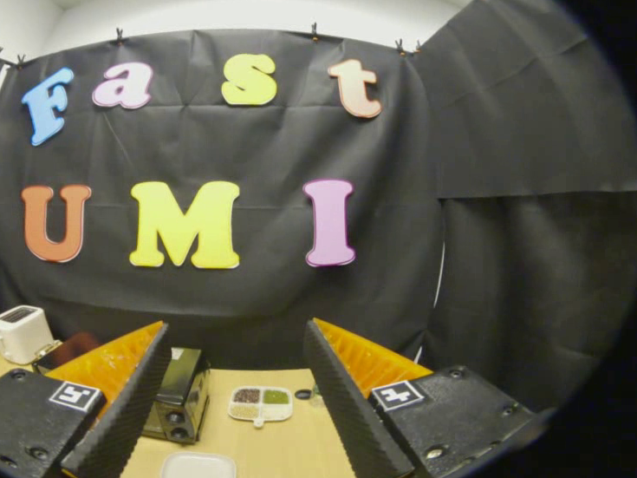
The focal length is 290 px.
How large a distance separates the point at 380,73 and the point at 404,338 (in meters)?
1.188

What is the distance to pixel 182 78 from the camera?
0.763m

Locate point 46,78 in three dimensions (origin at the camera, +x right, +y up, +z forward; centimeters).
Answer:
(-112.8, 81.9, 54.9)

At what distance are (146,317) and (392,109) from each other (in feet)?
4.023

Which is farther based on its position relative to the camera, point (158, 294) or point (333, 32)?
point (333, 32)

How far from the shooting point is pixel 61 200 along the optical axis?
2.130ft

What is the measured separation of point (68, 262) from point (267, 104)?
3.178ft

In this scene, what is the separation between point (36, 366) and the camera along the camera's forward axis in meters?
0.288

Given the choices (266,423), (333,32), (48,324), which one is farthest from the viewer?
(333,32)

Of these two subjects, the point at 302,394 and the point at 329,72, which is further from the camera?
the point at 329,72

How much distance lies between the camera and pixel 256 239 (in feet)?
2.824

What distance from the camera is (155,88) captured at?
740 mm

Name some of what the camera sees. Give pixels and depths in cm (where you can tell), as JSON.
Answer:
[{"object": "white plate", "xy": [198, 472]}, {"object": "oven", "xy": [178, 405], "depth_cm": 37.1}, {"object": "divided tray", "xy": [261, 405], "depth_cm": 60.3}]

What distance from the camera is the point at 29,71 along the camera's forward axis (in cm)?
49.1

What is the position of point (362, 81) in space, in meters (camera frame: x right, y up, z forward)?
(0.228, 0.683, 0.935)

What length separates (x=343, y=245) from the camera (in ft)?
2.925

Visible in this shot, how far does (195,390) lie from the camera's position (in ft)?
1.503

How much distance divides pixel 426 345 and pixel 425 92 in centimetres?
113.7
